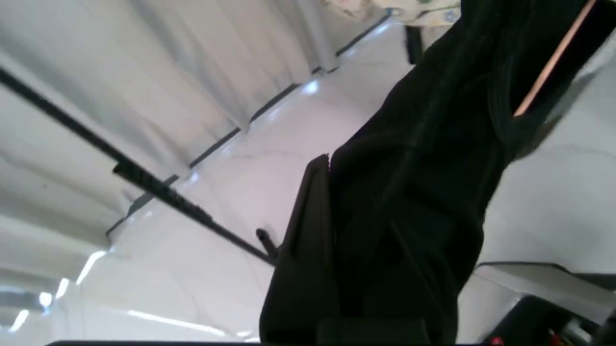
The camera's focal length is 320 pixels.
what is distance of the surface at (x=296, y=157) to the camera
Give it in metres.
1.469 metres
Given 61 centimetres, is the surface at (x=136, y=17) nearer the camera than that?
No
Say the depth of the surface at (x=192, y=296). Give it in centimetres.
128.0 centimetres
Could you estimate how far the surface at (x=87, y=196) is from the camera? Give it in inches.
58.8 inches
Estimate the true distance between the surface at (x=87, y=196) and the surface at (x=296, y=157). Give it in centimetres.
102.8 centimetres
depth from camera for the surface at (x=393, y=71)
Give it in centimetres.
152.2 centimetres
